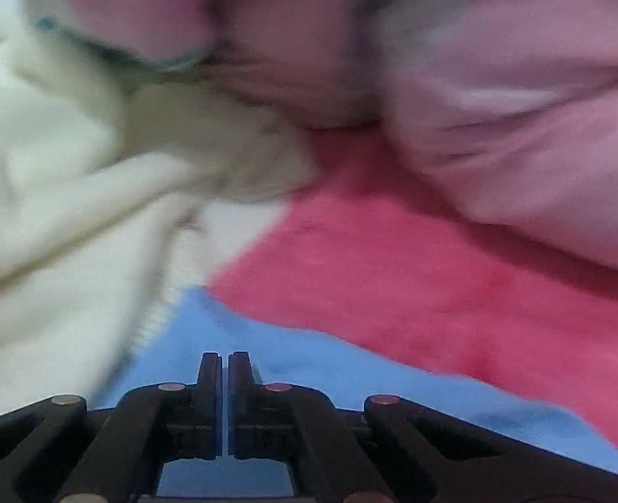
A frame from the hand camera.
[request] Which one's further back, point (245, 82) or point (579, 168)?
[reply] point (245, 82)
[request] Which one's further back, point (576, 316) or point (350, 226)?
[reply] point (350, 226)
[request] Which one's further back, point (449, 371) or point (275, 280)?
[reply] point (275, 280)
[request] In the actual world, point (576, 316) is how far from point (275, 280) (meters)? A rough figure will do. Number only.
[reply] 0.12
[request] Give me the depth of point (584, 230). Give it in meters. A rough figure will do. Number only.
[reply] 0.15
[request] Measure how far point (245, 82) and point (449, 371) are from each other. Give it in meters. A rough figure will do. Number only.
[reply] 0.17
